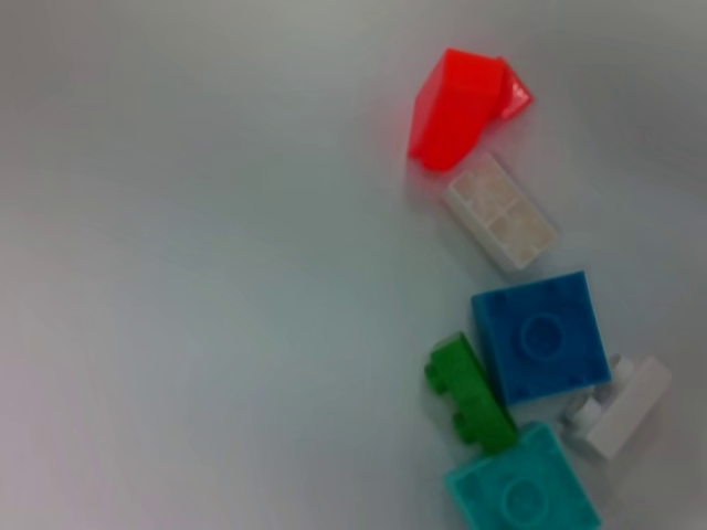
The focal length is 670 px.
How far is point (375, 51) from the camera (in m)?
0.20
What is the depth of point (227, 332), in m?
0.18
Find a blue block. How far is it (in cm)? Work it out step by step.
Position in the image: (541, 335)
Edge pixels: (483, 352), (597, 324)
Size in pixels = sqrt((597 - 483)^2 + (352 - 324)^2) = 117 px
Actual size: about 3.3 cm
Distance from the camera = focal length * actual size / size in pixels = 670 * 3.3 / 117 = 18.9 cm
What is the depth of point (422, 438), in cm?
18.6
